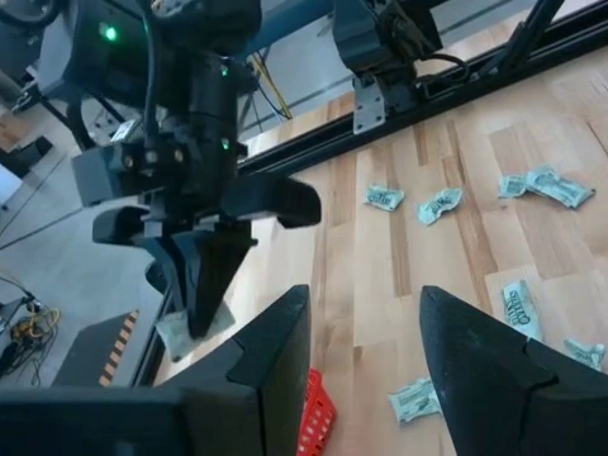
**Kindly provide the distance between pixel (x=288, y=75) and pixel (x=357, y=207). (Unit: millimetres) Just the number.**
2840

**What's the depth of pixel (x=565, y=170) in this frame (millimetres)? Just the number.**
384

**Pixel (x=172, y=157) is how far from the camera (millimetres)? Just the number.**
264

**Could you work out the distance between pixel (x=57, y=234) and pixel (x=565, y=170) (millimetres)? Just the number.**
3993

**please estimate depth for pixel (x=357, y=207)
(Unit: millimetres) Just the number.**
516

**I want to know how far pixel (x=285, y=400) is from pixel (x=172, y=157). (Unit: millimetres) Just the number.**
220

